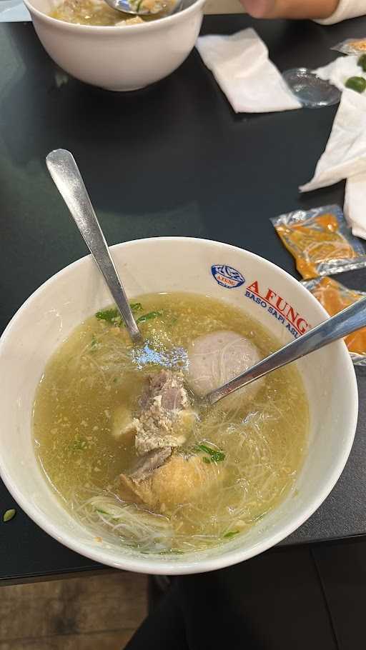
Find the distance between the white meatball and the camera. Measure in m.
0.372
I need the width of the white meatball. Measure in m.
0.044
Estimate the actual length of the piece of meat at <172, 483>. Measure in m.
0.050
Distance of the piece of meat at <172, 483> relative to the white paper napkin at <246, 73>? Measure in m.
0.375
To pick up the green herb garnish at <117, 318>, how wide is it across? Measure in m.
0.014
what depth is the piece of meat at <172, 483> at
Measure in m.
0.327
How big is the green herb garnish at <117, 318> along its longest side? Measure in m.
0.037
